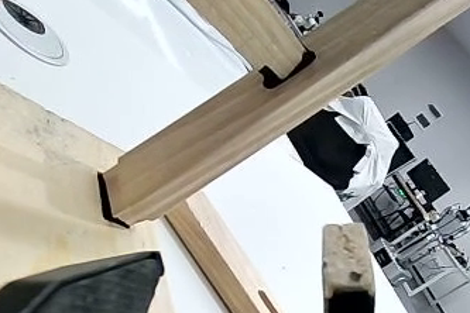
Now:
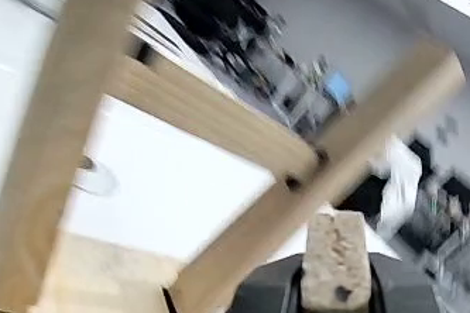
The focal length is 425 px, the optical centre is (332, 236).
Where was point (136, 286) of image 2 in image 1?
[65, 162]
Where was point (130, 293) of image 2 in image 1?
[57, 167]
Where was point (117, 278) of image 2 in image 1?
[44, 145]
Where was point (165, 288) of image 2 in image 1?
[101, 172]
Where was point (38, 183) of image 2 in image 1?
out of view
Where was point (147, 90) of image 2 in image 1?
out of view
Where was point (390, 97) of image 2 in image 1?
[398, 8]
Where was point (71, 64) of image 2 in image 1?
out of view
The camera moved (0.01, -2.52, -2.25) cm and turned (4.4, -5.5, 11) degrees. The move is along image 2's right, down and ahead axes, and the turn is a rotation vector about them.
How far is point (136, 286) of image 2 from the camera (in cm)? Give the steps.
In image 1: (65, 162)
Lens distortion: small
Without the rotation = (65, 162) rotated by (-4.4, 5.5, -11) degrees = (114, 243)
Parallax in y = 243 − 286 = -43 px
Pixels from centre = 243 − 236 = 7 px
Depth = (focal length × move down − pixels from centre × move ahead) ÷ parallax = (425 × (-2.52) − 7 × (-2.25)) ÷ (-43) = (-1071 − (-15.75)) ÷ (-43) = -1055.25 ÷ (-43) = 24.5 cm
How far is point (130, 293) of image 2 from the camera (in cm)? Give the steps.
In image 1: (57, 167)
Lens distortion: small
Without the rotation = (57, 167) rotated by (-4.4, 5.5, -11) degrees = (108, 249)
Parallax in y = 249 − 293 = -44 px
Pixels from centre = 249 − 236 = 13 px
Depth = (focal length × move down − pixels from centre × move ahead) ÷ parallax = (425 × (-2.52) − 13 × (-2.25)) ÷ (-44) = (-1071 − (-29.25)) ÷ (-44) = -1041.75 ÷ (-44) = 23.7 cm
